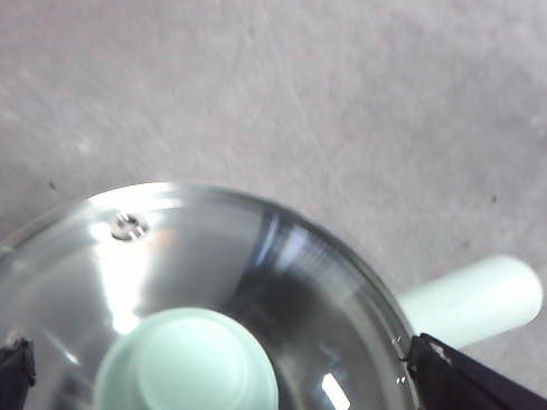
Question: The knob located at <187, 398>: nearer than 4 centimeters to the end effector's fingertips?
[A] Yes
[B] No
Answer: [A] Yes

